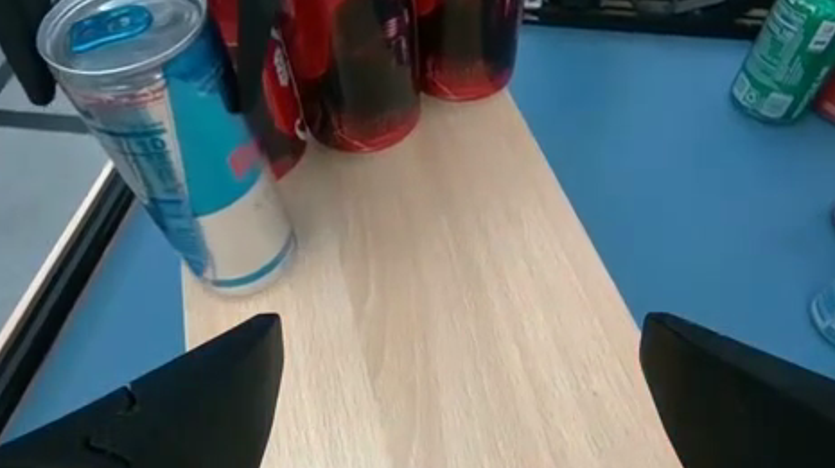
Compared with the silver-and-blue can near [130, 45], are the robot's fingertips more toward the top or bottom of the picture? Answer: The robot's fingertips are nearer the bottom of the picture than the silver-and-blue can near [130, 45].
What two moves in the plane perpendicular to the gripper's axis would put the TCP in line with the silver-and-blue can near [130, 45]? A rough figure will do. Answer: Go 10 centimetres left and 5 centimetres up.
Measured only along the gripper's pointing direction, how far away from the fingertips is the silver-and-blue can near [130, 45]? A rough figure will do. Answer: Looks like 9 centimetres.
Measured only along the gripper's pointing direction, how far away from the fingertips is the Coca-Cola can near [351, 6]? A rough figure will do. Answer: Looks like 17 centimetres.
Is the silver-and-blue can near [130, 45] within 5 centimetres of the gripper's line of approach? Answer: no
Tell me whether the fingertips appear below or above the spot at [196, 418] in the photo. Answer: In the photo, the fingertips are above the spot at [196, 418].
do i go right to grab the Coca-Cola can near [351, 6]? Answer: no
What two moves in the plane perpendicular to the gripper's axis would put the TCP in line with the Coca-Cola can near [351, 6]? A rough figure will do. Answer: The gripper should go 4 centimetres left and 6 centimetres up.
